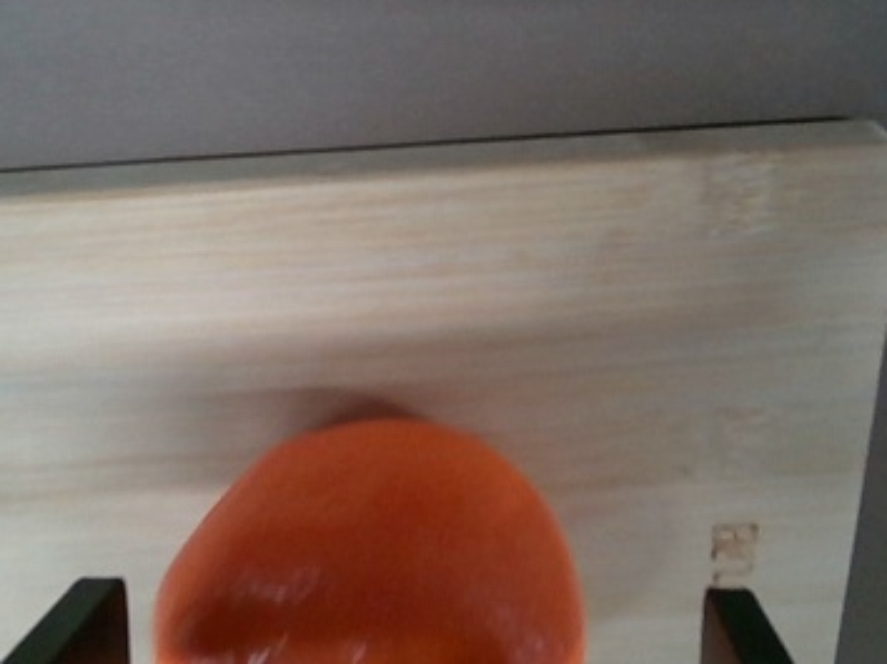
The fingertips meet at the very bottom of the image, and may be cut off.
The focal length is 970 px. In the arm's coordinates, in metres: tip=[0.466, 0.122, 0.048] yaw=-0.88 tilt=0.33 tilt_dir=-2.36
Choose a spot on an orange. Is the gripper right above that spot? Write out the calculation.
Orange: pixel (374, 632)
Where the gripper would land: (415, 640)
Gap right in the image ≈ -0.005 m
Gap up in the image ≈ 0.014 m
Image right, in the arm's axes = (cos(yaw), sin(yaw)) = (cos(-0.88), sin(-0.88)) = (0.637, -0.771)
Image up, in the arm's axes = (-sin(yaw), cos(yaw)) = (0.771, 0.637)
Move = gap right × image right + gap up × image up = -0.005 × (0.637, -0.771) + 0.014 × (0.771, 0.637) = (0.008, 0.013) m
New position = tip + move = (0.466, 0.122) + (0.008, 0.013) = (0.474, 0.135) m
Distance to move = √(0.008² + 0.013²) = 0.015 m
Lined up (within 0.02 m)? 0.015 < 0.02, so yes
